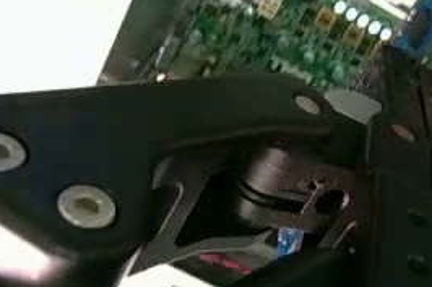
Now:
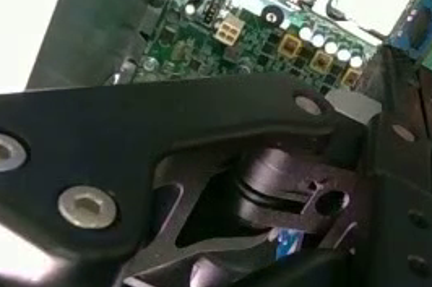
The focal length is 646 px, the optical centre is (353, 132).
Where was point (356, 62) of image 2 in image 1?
[385, 35]
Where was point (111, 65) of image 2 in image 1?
[157, 39]
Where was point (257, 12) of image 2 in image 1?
out of view
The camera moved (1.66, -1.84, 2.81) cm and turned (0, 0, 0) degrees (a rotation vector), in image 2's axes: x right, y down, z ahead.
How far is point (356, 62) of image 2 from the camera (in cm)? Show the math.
Same point in image 1: (385, 35)
Lens distortion: small
Corrected for the turn = (385, 35) rotated by (0, 0, 0) degrees = (385, 35)
Shift in x = 385 - 356 = 29 px
Pixels from centre = 385 - 353 = 32 px
Depth = (focal length · move right - pixels from centre · move ahead) / shift = (646 · 1.66 - 32 · 2.81) / 29 = (1072.36 - 89.92) / 29 = 982.44 / 29 = 33.9 cm
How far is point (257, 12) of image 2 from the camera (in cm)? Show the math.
Same point in image 1: out of view, so can't triangulate
Depth by eye ≈ 32.6 cm
